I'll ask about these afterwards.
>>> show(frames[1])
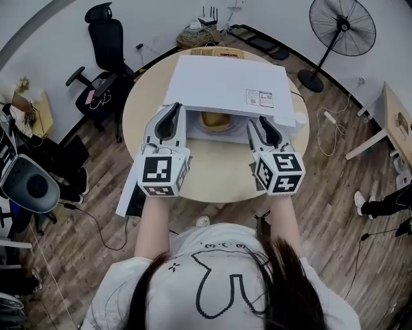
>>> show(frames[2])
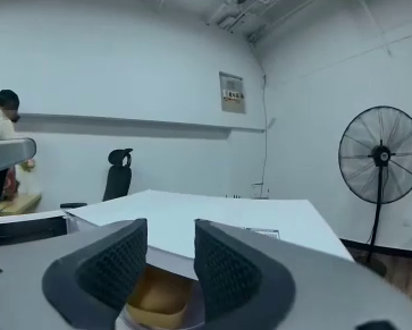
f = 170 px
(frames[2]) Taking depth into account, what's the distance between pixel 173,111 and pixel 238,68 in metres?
1.38

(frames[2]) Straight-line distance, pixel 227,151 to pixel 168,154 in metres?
0.91

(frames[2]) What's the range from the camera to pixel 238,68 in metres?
2.40

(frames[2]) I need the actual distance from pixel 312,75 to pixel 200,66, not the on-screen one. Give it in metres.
1.56

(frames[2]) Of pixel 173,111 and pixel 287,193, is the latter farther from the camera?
yep

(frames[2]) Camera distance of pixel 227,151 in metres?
2.48

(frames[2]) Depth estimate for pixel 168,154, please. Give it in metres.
1.96

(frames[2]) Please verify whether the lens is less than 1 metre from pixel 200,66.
nope

